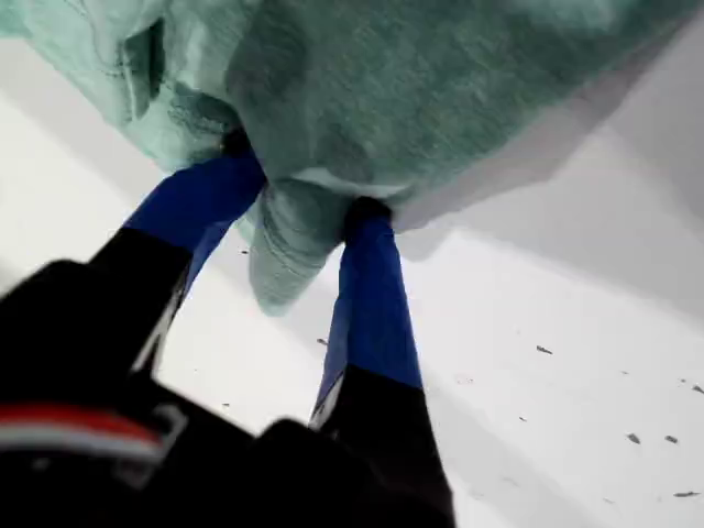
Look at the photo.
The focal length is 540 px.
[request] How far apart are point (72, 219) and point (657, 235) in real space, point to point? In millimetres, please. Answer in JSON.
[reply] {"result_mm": 230}
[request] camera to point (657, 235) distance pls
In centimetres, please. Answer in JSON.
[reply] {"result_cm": 13.2}
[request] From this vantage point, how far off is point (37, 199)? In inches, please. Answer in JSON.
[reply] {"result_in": 9.7}
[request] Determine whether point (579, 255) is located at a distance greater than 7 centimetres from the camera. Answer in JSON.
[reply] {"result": true}
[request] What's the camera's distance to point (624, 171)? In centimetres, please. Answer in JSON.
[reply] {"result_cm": 12.6}
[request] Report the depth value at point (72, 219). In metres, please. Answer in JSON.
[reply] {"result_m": 0.246}
